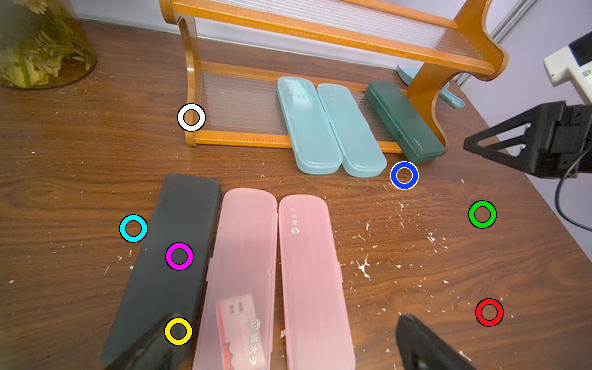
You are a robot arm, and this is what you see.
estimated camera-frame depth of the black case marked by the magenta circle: 0.22m.
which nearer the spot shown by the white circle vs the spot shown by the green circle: The spot shown by the white circle.
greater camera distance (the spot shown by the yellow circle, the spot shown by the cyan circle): The spot shown by the cyan circle.
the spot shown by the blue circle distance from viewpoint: 0.41m.
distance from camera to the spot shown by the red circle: 0.32m.
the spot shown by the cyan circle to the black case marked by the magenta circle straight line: 0.08m.
